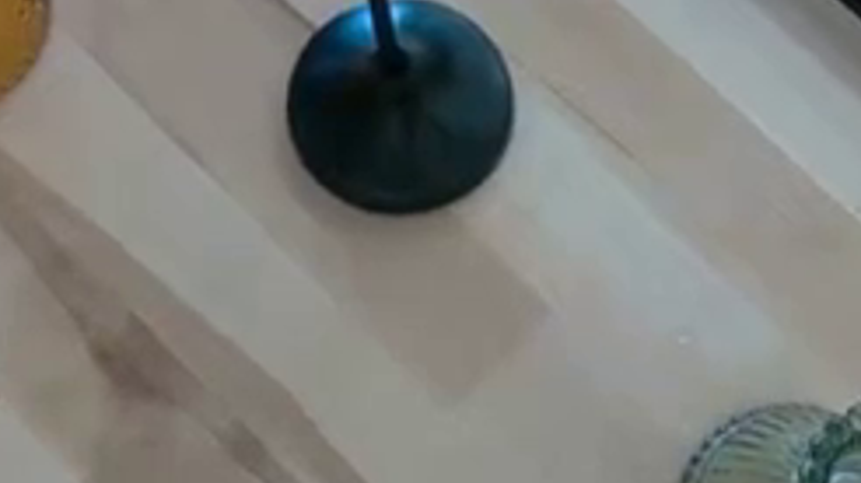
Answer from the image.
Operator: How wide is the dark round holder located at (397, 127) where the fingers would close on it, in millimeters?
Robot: 67
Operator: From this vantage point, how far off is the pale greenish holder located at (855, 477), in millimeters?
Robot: 252
